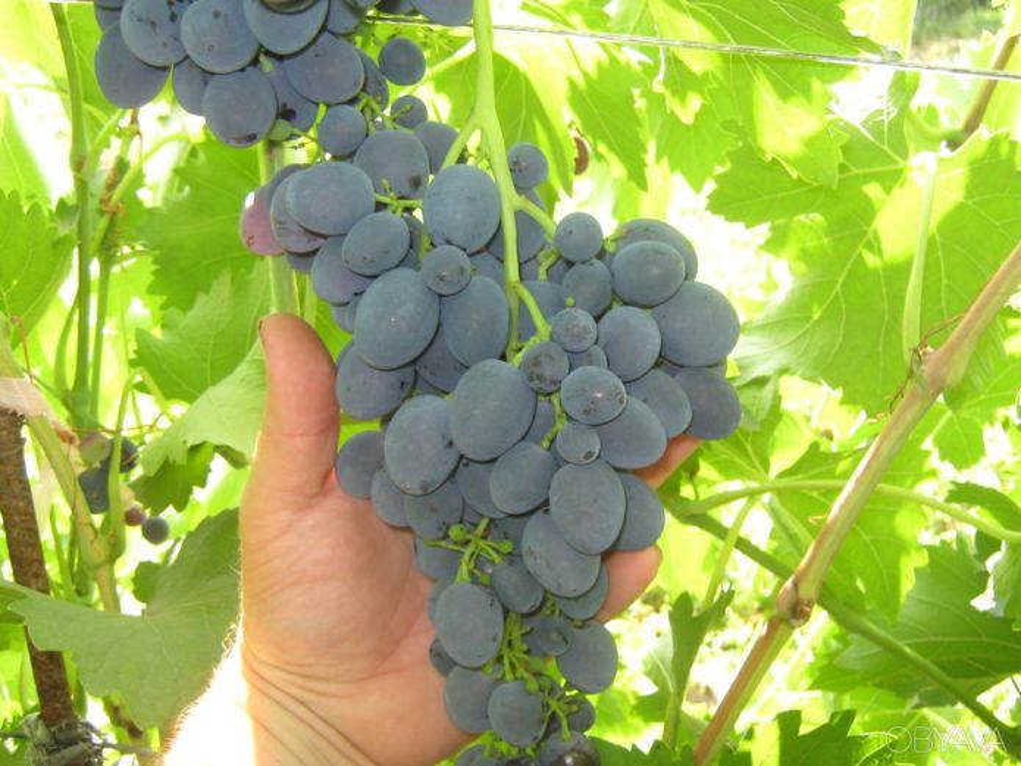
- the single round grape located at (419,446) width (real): 2.4 cm
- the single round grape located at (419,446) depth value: 58.2 cm
